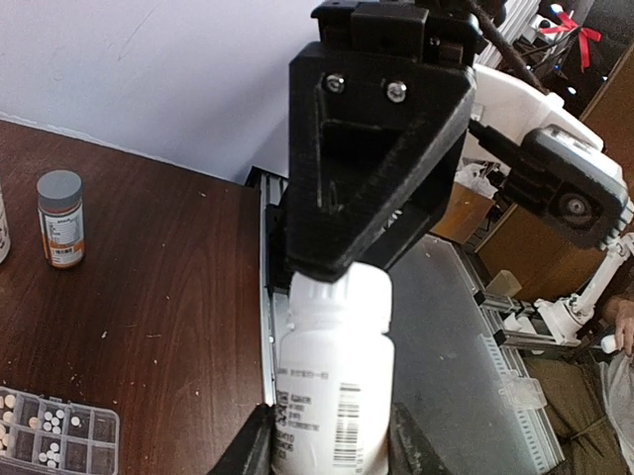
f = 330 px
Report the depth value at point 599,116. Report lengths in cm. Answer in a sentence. The camera is separated from point 599,116 by 159.5 cm.
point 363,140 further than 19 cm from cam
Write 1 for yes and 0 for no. 0
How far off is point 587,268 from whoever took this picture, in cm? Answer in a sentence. The distance from the camera to point 587,268 comes out to 207.0 cm.
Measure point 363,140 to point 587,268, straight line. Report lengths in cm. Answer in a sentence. The actual distance between point 363,140 and point 587,268 is close to 284.3 cm.
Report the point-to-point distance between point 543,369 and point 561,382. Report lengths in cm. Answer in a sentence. Point 561,382 lies at a distance from point 543,369 of about 8.7 cm.
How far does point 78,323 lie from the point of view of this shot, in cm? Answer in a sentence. Point 78,323 sits 28.6 cm from the camera.
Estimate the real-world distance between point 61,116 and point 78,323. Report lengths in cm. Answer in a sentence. In the real scene, point 61,116 and point 78,323 are separated by 48.8 cm, point to point.
